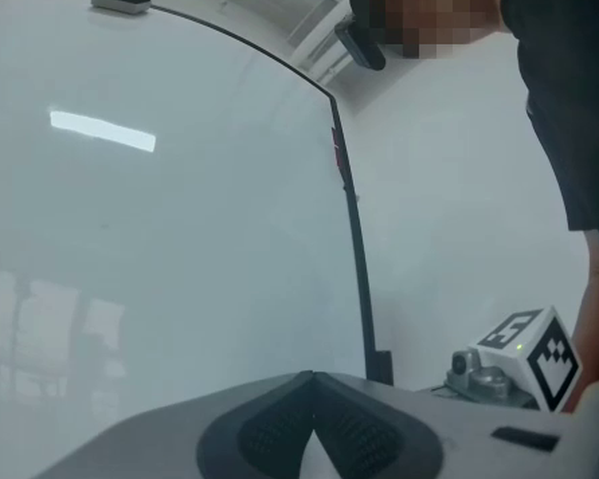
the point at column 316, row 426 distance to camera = 3 inches
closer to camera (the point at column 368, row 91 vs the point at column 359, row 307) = The point at column 359, row 307
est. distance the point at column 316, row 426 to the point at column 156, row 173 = 9 inches
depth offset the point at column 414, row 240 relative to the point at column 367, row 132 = -17 inches
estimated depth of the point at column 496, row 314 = 17 inches
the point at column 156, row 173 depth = 7 inches
